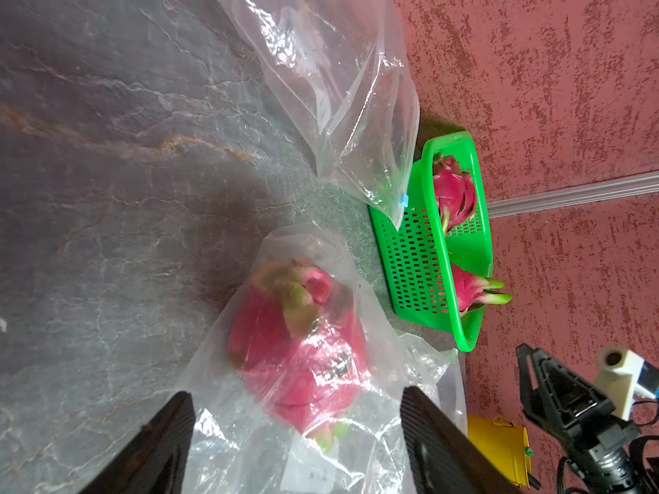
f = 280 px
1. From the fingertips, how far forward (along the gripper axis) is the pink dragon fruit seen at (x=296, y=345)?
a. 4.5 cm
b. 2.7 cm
a
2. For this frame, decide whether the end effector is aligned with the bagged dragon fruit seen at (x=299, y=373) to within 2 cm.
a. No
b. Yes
a
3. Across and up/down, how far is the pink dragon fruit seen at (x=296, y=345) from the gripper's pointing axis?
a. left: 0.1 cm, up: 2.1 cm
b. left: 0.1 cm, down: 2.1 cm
b
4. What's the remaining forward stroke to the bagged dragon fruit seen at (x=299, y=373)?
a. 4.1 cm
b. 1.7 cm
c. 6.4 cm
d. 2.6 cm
a
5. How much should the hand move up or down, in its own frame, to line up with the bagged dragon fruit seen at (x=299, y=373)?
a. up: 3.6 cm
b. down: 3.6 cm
b
